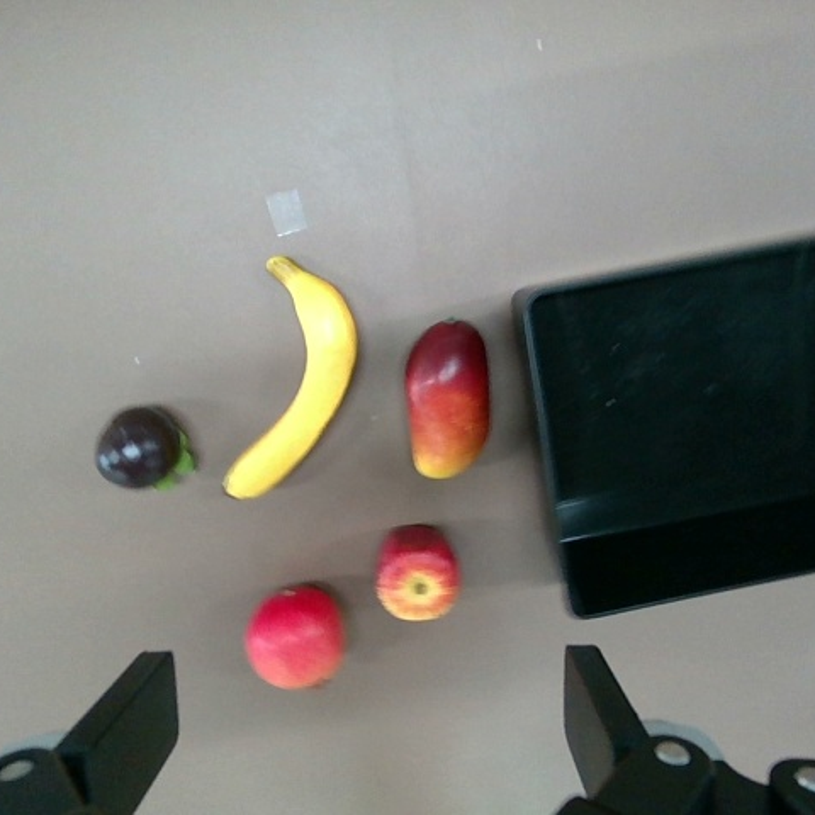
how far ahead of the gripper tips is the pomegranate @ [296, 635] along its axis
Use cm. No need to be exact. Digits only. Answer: 33
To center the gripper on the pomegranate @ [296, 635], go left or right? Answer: left
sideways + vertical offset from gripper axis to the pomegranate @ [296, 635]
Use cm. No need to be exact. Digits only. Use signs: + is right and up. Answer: -8, -14
